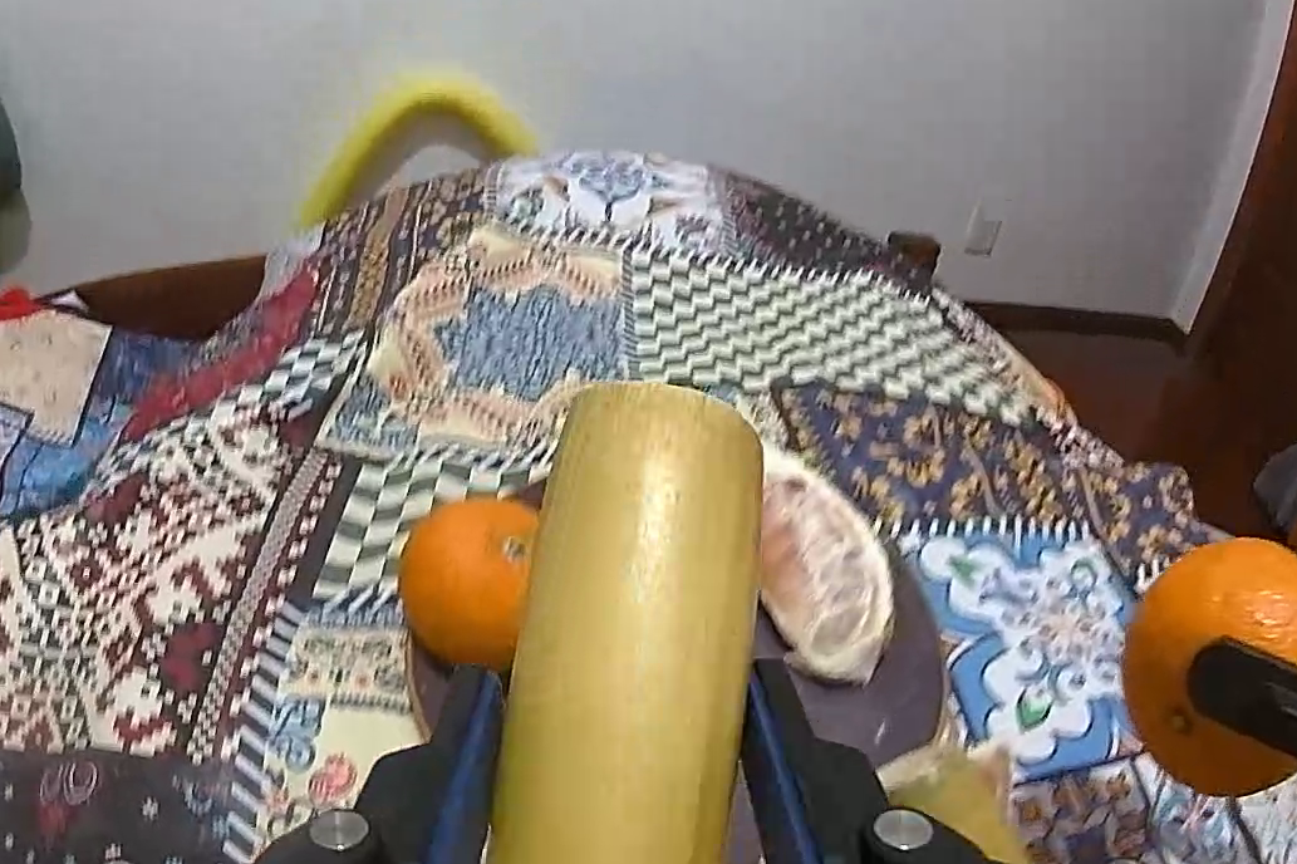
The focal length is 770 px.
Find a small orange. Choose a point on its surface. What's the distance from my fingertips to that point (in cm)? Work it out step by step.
Where the fingertips would meet: at (624, 689), depth ≈ 13.1 cm
Small orange: at (466, 565), depth ≈ 24.3 cm
Ahead = object depth - fingertip depth = 24.3 - 13.1 = 11.2 cm
Right of the fingertips ≈ -5.1 cm
Down from the fingertips ≈ -1.0 cm
Total distance = sqrt(ahead^2 + right^2 + down^2) = sqrt(11.2^2 + (-5.1)^2 + (-1.0)^2) = 12.3 cm
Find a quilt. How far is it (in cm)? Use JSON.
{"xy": [152, 656], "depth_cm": 24.0}
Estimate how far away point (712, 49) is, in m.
1.267
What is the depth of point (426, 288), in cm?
46.5
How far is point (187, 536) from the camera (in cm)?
28.2
